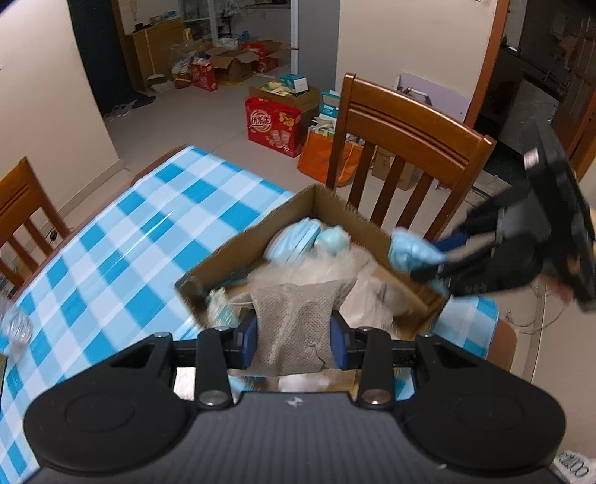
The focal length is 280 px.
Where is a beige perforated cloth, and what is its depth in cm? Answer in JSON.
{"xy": [292, 315], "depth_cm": 13.5}
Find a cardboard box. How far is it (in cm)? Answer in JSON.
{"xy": [232, 64], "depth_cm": 236.5}
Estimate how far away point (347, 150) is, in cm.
144.7
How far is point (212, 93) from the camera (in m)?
2.460
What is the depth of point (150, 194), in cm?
50.1
